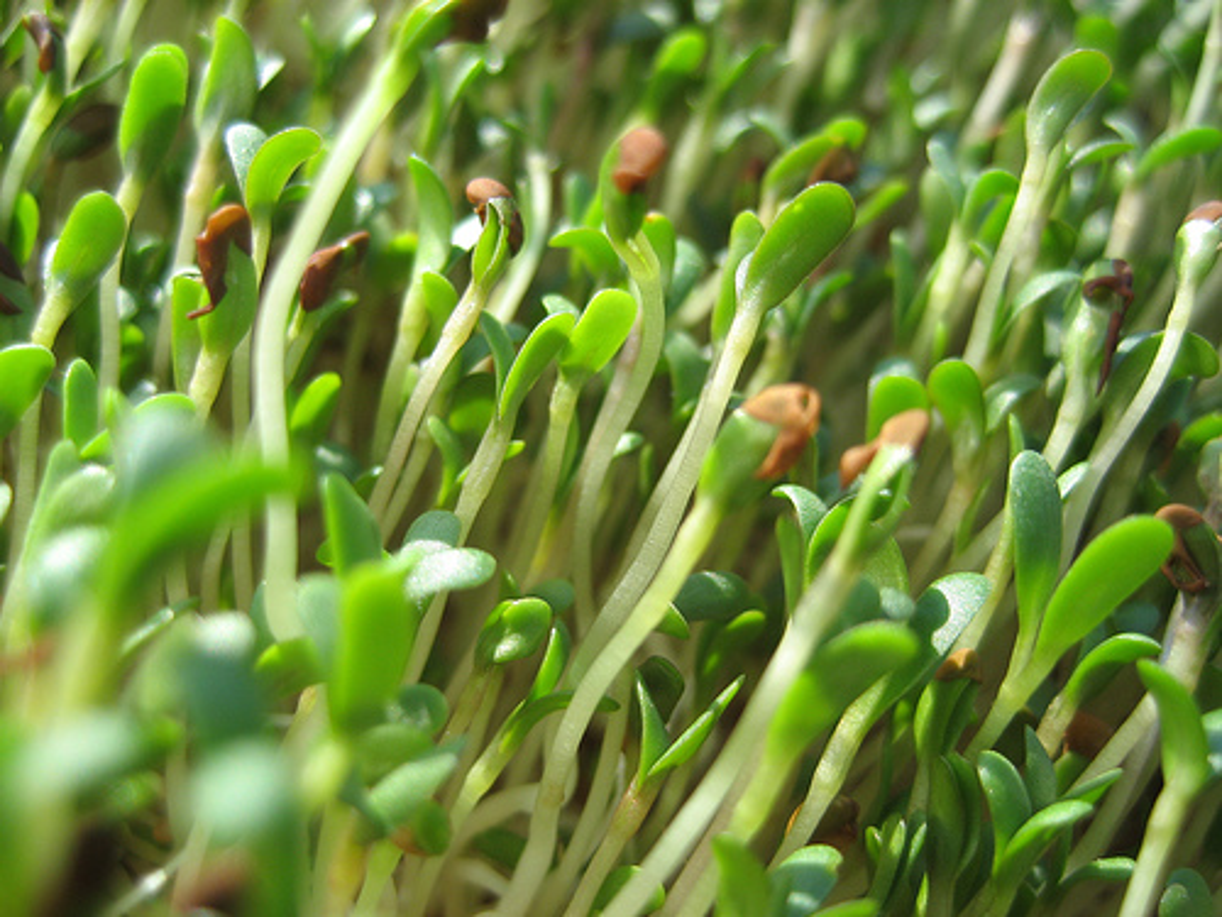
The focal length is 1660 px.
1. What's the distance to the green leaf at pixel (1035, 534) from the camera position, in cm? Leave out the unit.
4
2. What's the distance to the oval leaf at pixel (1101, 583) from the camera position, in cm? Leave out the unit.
4
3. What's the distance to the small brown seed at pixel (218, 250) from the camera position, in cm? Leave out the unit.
4
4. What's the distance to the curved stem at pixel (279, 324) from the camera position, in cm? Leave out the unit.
4
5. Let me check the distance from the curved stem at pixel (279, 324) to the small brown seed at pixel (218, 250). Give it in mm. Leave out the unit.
3
